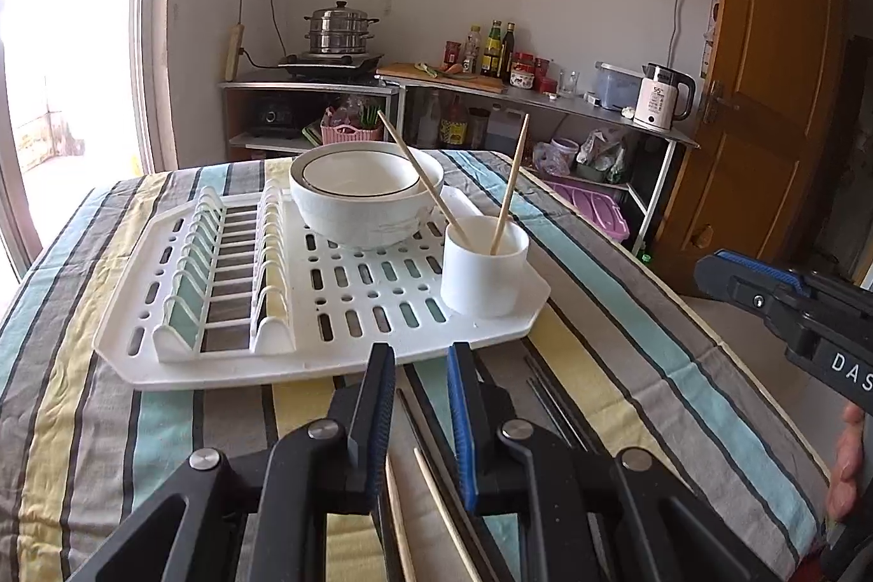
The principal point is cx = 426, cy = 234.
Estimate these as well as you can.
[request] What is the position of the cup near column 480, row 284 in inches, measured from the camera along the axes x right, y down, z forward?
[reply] (1.7, 0.9, 11.7)
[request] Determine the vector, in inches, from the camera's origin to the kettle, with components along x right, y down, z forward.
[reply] (32.2, -22.5, 42.8)
